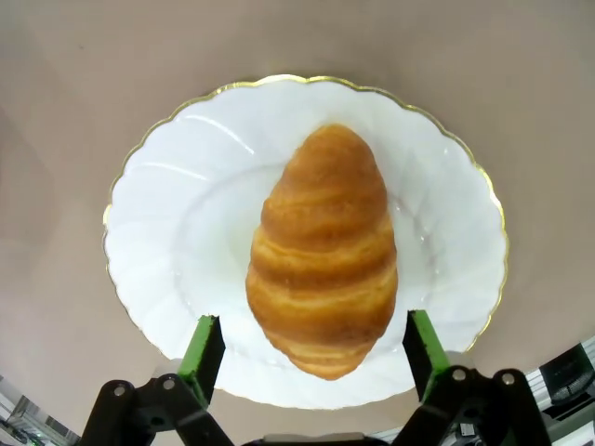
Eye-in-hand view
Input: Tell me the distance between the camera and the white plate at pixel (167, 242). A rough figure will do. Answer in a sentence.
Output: It's 17cm away.
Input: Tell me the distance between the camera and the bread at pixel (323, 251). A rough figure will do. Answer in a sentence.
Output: It's 12cm away.
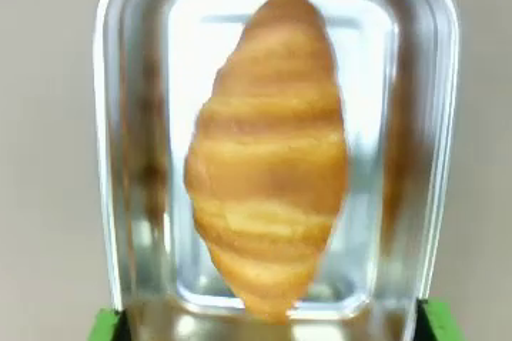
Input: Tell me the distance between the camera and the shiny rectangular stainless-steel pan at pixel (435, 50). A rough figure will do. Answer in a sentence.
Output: It's 18cm away.
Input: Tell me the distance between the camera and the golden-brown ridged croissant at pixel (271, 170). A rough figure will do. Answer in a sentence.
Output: It's 19cm away.
